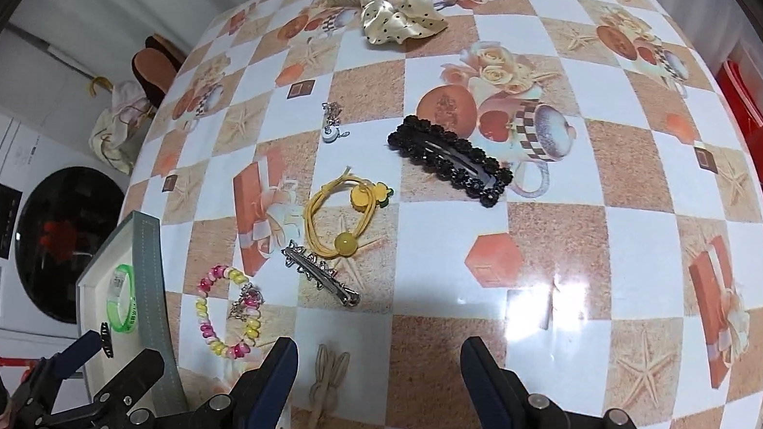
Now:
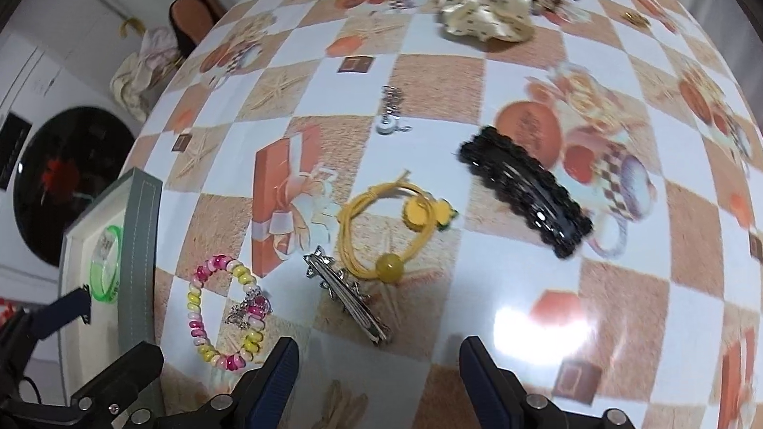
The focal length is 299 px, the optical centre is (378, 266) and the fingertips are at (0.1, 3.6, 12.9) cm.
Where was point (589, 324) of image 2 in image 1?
[526, 256]
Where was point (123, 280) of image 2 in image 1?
[139, 308]
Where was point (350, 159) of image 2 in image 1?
[306, 168]
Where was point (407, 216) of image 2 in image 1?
[353, 202]
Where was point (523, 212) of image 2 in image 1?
[447, 177]
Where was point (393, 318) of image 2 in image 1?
[357, 284]
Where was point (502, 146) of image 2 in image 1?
[421, 129]
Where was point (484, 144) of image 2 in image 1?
[407, 130]
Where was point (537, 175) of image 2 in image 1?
[454, 145]
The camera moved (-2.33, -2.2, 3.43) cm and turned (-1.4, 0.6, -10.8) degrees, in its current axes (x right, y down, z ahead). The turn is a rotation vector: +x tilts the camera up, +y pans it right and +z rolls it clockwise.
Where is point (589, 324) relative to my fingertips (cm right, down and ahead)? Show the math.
Match in image 1: (526, 256)
Lens distortion: too large to triangulate
Estimated depth ≈ 11.7 cm
Right of the camera ≈ 10.3 cm
Down from the camera ≈ 2.8 cm
From the fingertips = (right, down, depth) - fingertips = (10.3, 2.8, 11.7) - (0.1, 3.6, 12.9) = (10.2, -0.8, -1.2) cm
Between the fingers? no
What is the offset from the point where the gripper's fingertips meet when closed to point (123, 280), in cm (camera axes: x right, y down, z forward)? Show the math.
Match in image 1: (139, 308)
Lens distortion: too large to triangulate
Estimated depth ≈ 16.4 cm
Right of the camera ≈ -19.2 cm
Down from the camera ≈ 1.1 cm
From the fingertips = (right, down, depth) - fingertips = (-19.2, 1.1, 16.4) - (0.1, 3.6, 12.9) = (-19.3, -2.5, 3.5) cm
Between the fingers? no
